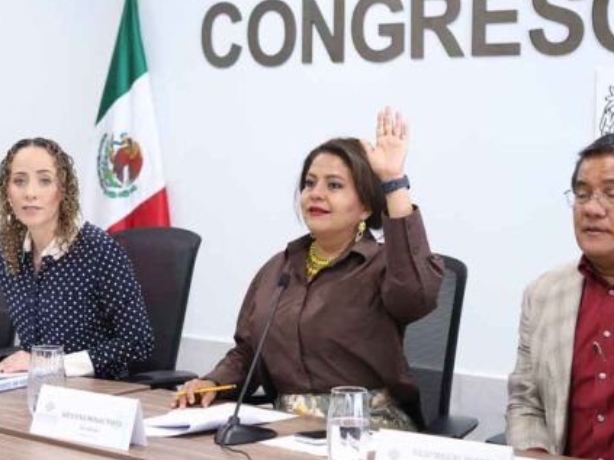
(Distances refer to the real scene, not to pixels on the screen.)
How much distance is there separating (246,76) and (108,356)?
7.57 feet

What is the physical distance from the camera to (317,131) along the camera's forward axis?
4.84m

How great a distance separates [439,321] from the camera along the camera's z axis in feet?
8.99

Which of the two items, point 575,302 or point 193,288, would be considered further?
point 193,288

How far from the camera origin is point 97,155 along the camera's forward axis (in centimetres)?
537

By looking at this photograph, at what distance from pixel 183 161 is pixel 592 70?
1.96 metres

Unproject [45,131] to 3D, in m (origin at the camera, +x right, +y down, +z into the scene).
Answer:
(-1.29, -0.49, 5.75)

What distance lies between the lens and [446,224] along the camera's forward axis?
14.9 feet

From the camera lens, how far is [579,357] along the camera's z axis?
7.79 ft

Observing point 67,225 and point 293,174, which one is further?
point 293,174

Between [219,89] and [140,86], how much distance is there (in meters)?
0.41

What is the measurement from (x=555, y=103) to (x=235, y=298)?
1703 millimetres

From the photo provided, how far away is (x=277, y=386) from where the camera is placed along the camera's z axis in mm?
2755

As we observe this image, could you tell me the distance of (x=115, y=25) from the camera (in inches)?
215

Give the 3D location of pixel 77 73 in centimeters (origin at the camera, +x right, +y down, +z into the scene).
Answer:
(-110, -75, 561)

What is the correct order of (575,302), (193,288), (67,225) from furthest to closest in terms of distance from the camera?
(193,288), (67,225), (575,302)

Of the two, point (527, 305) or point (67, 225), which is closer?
point (527, 305)

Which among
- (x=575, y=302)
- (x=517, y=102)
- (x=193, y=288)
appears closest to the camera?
(x=575, y=302)

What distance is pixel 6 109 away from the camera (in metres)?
5.90

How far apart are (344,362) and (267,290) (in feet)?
0.96

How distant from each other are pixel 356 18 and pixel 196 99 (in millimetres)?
920

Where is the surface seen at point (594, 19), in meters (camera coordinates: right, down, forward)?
(1.01, -0.74, 4.10)

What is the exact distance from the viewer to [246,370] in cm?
281
